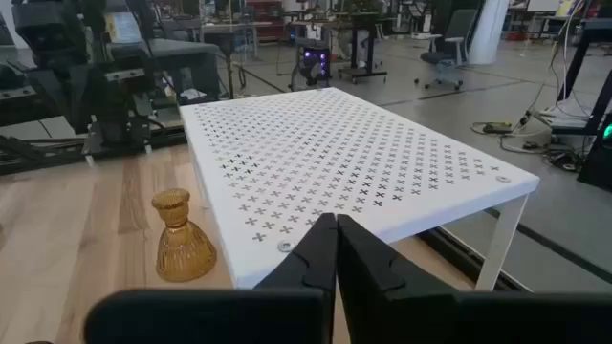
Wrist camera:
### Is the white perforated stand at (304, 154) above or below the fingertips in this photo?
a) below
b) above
b

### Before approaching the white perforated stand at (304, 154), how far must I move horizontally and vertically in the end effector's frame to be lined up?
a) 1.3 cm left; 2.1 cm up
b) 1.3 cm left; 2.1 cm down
b

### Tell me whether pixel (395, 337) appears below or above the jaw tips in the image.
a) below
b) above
a

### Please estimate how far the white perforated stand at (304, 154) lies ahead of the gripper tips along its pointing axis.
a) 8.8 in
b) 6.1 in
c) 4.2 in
b

